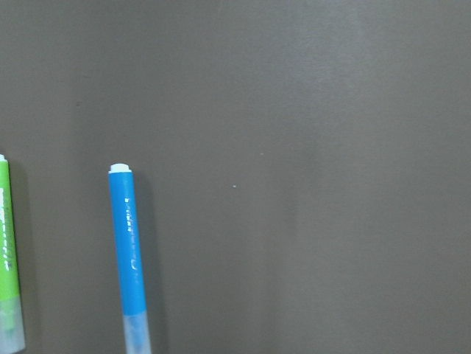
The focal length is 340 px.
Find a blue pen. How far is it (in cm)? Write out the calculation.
Position in the image: (120, 175)
Edges: (117, 260), (139, 258)
Size in pixels = √((139 − 117)² + (260 − 258)²) = 22 px
Actual size ≈ 1.4 cm
Distance = focal length × actual size / size in pixels = 340 × 1.4 / 22 = 21.6 cm
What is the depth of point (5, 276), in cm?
22.2
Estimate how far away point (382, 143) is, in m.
0.233
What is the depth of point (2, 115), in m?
0.244
